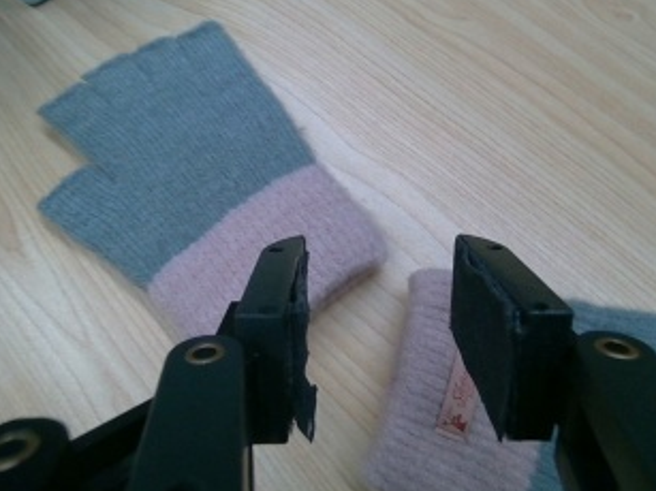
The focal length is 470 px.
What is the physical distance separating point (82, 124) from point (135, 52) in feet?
0.15

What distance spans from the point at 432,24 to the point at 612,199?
0.12m

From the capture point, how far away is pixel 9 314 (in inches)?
7.11

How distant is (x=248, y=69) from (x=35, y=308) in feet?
0.45

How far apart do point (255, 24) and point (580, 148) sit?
17.1 centimetres

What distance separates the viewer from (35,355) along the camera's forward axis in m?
0.17

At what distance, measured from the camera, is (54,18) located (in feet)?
0.79

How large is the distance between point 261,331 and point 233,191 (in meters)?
0.13

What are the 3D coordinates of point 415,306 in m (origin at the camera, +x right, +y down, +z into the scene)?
(0.034, 0.024, 0.180)

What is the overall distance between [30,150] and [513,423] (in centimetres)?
22.3

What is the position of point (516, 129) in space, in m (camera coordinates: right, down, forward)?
(0.087, -0.054, 0.212)

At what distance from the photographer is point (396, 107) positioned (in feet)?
0.71

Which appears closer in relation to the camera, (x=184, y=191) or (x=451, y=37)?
(x=184, y=191)

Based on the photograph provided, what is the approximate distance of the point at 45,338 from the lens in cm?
17.7

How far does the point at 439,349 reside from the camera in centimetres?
17.2

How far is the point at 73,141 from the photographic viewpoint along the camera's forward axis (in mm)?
205

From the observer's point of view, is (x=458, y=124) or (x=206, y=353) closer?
(x=206, y=353)

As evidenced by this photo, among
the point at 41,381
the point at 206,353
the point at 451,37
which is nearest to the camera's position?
the point at 206,353

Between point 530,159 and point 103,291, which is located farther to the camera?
point 530,159

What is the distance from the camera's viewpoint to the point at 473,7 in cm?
24.4

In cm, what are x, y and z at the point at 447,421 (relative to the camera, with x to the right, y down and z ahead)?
(4.2, 6.1, 16.1)

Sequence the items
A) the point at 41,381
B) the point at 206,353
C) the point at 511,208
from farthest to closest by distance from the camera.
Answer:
the point at 511,208, the point at 41,381, the point at 206,353

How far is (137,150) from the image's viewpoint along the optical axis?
0.20 metres
